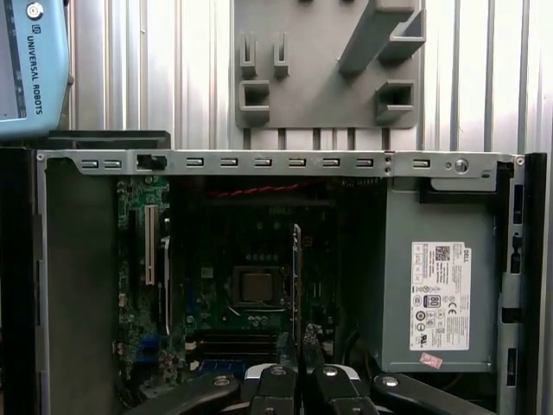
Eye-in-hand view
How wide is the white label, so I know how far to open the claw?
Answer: roughly 43 mm
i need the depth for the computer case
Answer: roughly 221 mm
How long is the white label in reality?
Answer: roughly 77 mm
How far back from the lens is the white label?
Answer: roughly 241 mm
